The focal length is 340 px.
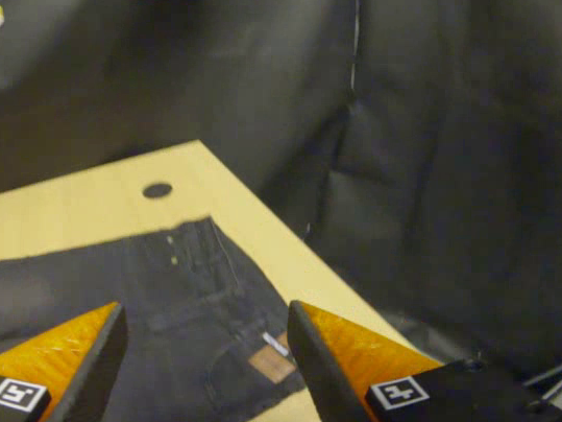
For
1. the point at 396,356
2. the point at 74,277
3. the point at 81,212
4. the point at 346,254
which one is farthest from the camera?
the point at 346,254

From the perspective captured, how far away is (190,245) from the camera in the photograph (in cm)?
45.1

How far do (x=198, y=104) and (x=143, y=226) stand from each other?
0.342 metres

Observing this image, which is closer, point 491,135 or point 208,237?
point 208,237

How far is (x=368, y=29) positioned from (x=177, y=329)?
2.775ft

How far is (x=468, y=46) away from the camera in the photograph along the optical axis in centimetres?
60.9

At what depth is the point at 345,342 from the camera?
11.4 cm

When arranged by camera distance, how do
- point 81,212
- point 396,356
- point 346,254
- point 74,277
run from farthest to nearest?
point 346,254 → point 81,212 → point 74,277 → point 396,356

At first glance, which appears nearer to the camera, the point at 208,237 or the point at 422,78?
the point at 208,237

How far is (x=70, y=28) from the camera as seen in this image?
1.375 ft

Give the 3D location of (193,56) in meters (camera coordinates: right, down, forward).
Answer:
(-0.166, -0.351, 0.595)

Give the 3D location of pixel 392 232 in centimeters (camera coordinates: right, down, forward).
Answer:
(34.6, 8.0, 99.9)

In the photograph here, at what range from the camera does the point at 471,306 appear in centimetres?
93.9

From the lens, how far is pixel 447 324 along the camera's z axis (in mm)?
1037

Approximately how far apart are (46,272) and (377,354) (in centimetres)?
44.1

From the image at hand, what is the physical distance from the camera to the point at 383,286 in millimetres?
1125

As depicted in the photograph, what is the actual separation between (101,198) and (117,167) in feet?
0.380

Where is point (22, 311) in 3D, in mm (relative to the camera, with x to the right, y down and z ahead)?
(-306, 157, 310)

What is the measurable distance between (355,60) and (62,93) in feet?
2.352

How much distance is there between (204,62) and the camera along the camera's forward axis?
615mm

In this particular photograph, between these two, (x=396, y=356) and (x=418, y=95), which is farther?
(x=418, y=95)

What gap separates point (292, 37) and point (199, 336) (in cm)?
71.1

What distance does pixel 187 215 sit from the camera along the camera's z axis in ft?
1.671
